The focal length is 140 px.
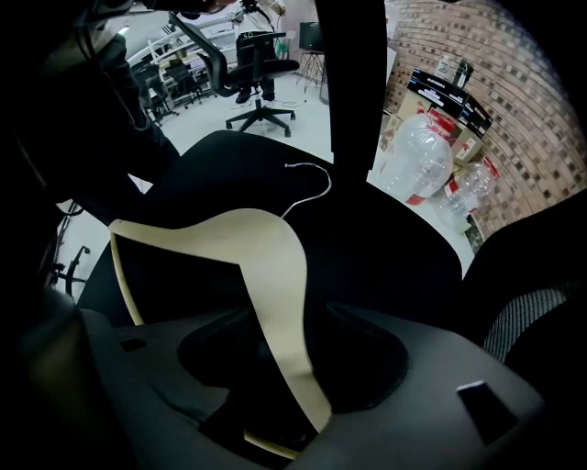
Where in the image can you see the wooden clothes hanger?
[261,243]

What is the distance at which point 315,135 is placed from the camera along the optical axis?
1203 mm

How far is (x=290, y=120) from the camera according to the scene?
1316 millimetres

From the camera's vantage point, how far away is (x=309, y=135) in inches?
47.29

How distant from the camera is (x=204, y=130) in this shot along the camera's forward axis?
1.239 m

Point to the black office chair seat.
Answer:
[394,248]

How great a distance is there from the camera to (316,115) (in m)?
1.360

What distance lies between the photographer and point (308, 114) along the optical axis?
1375mm

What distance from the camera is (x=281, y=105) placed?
59.05 inches

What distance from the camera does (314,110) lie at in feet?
4.620
